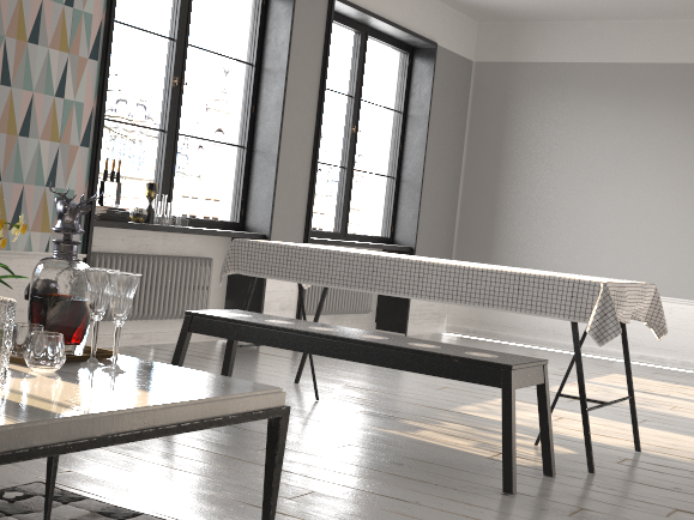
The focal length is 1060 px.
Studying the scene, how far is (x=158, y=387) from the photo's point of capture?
2255 mm

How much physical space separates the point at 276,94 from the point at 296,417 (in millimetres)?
3206

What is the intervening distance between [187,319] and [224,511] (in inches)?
61.4

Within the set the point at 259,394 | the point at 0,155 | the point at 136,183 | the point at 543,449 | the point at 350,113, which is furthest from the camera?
the point at 136,183

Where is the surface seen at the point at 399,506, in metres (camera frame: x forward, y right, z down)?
(3.51, 0.17, 0.81)

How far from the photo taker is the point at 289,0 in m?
7.43

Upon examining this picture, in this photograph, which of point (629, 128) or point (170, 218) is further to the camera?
point (629, 128)

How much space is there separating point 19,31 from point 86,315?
3.28 meters

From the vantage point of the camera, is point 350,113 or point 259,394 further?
point 350,113

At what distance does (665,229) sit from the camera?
365 inches

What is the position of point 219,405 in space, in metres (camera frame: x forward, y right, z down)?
(2.23, -0.27, 0.31)

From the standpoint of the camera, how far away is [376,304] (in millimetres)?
9629

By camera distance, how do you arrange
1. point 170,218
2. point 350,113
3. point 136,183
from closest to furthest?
point 170,218 < point 350,113 < point 136,183

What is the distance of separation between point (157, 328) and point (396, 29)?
340cm

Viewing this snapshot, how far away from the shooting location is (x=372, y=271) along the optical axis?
4.85 meters

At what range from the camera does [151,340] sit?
6.96 metres

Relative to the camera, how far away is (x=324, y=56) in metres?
7.88

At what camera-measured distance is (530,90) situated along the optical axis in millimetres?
9918

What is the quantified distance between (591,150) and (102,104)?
16.9ft

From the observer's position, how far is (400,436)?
4707 millimetres

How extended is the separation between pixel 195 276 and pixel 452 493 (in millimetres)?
3728

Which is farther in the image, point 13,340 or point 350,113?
point 350,113

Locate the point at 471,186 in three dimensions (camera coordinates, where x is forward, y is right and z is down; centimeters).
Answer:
(1019, 119, -71)
